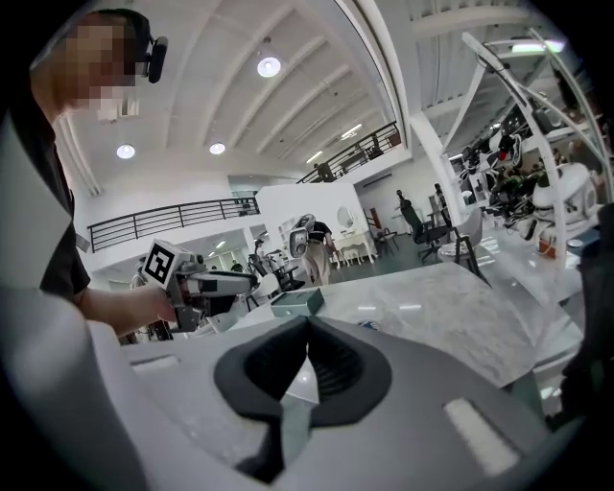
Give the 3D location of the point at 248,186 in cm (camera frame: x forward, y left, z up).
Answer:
(697.6, 301.3, 305.5)

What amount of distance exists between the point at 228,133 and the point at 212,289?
7692 mm

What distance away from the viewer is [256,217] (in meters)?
6.23

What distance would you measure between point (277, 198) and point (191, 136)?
15.171 feet

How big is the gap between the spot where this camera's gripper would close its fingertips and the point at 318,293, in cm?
65.8

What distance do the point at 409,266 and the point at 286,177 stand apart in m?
8.10

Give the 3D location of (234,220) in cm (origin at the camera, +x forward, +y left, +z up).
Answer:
(551.7, 294.3, 101.6)

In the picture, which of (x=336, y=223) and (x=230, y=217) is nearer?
(x=336, y=223)

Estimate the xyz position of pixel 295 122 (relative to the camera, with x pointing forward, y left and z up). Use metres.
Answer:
(5.633, 0.551, 5.805)

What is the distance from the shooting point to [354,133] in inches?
274.05

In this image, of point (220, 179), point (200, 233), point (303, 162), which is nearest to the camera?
point (200, 233)

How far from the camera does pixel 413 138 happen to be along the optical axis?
2.50m

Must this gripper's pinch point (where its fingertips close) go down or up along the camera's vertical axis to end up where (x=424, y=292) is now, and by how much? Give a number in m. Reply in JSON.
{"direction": "down", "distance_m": 0.130}

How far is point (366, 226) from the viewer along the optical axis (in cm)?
372.5

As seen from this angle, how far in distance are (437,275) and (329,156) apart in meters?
9.73

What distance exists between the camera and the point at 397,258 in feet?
9.94

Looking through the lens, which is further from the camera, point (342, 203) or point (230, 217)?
point (230, 217)

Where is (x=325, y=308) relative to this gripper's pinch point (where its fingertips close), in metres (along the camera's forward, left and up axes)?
(0.570, -0.101, -0.260)

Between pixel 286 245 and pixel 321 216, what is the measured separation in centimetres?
193.8

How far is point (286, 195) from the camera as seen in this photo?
5008 millimetres

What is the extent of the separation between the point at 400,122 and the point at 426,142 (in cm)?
112.5

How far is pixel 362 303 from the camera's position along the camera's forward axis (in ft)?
1.96

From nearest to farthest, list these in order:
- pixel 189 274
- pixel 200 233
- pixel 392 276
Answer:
pixel 189 274
pixel 392 276
pixel 200 233

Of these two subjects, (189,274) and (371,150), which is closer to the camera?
(189,274)

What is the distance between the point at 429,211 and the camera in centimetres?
455.2

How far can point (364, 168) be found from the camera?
4.71 m

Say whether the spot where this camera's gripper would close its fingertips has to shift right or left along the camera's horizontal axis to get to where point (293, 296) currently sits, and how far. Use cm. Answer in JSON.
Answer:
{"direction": "left", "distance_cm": 6.9}
